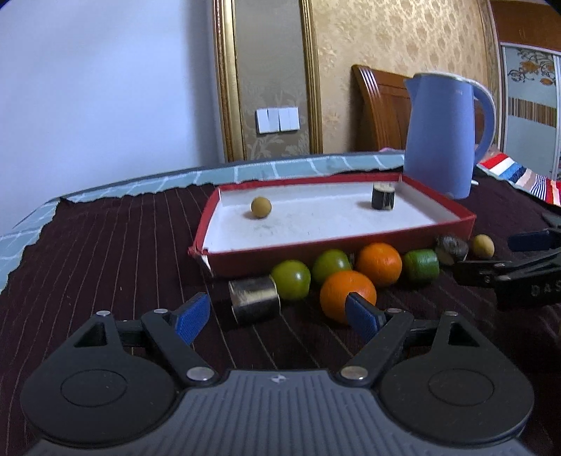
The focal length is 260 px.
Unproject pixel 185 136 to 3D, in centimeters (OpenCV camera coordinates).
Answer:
(-34.6, -36.3, 89.8)

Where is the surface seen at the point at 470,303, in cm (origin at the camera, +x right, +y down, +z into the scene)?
(17.5, 6.4, 18.5)

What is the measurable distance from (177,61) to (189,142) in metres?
0.326

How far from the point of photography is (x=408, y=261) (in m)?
0.216

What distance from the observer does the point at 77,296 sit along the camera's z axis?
8.71 inches

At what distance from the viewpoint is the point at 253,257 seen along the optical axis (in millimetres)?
231

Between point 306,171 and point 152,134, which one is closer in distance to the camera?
point 306,171

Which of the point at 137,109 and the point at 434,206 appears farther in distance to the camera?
the point at 137,109

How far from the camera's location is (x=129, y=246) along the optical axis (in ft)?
1.042

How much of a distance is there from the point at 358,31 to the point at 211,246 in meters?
1.279

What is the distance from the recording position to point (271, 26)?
76.4 centimetres

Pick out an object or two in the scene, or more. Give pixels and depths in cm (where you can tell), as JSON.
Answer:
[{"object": "red tray", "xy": [315, 254], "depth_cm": 23.7}, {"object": "striped blanket", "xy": [519, 175]}, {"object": "small yellow ball fruit", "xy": [261, 207], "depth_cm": 35.0}, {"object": "dark cut stub", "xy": [383, 196], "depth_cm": 34.9}, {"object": "dark striped cloth", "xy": [105, 263], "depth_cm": 27.9}, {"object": "blue electric kettle", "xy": [445, 133], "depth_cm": 36.9}]

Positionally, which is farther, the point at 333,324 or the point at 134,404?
the point at 333,324

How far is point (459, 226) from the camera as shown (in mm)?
257

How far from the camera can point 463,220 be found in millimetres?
255

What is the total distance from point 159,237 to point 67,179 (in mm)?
786

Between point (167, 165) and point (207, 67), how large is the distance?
406 mm

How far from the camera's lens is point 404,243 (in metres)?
0.253
